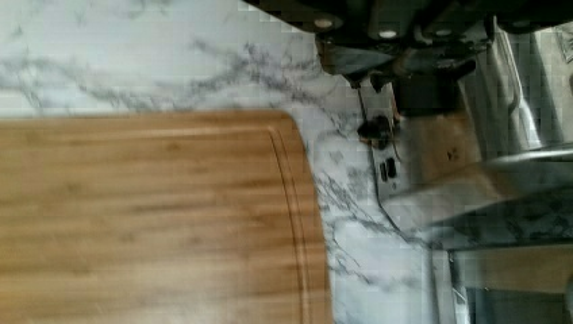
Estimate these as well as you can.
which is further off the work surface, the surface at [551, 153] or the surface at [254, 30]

the surface at [551, 153]

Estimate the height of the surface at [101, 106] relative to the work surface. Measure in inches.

approx. 0 inches

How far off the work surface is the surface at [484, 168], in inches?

approx. 6 inches

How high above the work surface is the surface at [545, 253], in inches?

approx. 5 inches

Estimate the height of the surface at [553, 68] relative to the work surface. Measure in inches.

approx. 7 inches

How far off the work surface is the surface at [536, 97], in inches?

approx. 7 inches

